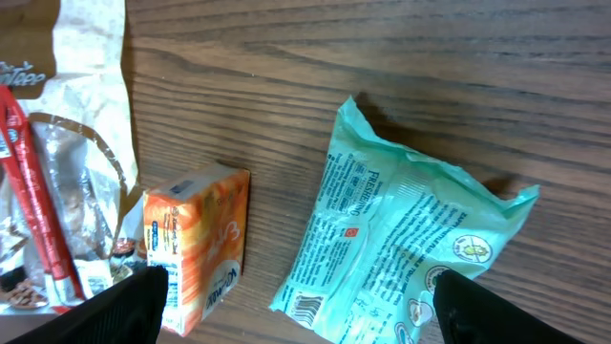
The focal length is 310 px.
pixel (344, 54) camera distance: 5.4 inches
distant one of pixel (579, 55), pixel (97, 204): Pixel (97, 204)
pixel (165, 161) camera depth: 7.5 inches
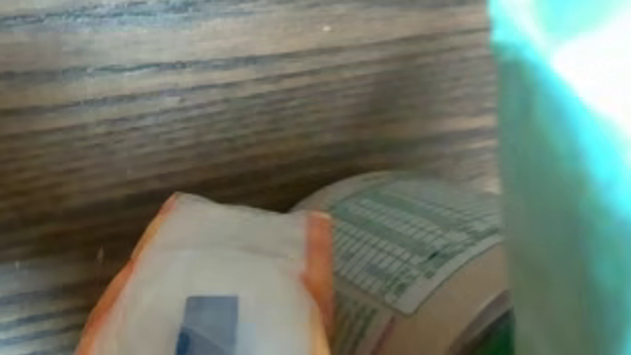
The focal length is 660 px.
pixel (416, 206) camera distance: 4.9 inches
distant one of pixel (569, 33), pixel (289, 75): Pixel (289, 75)
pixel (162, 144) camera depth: 4.8 inches
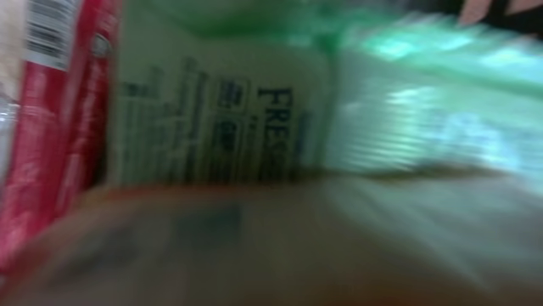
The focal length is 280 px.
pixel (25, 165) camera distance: 4.0 inches
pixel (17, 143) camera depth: 3.9 inches
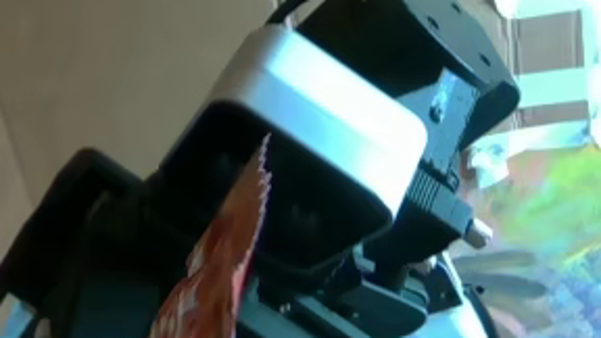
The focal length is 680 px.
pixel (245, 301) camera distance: 6.7 inches
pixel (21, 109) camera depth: 36.7 inches
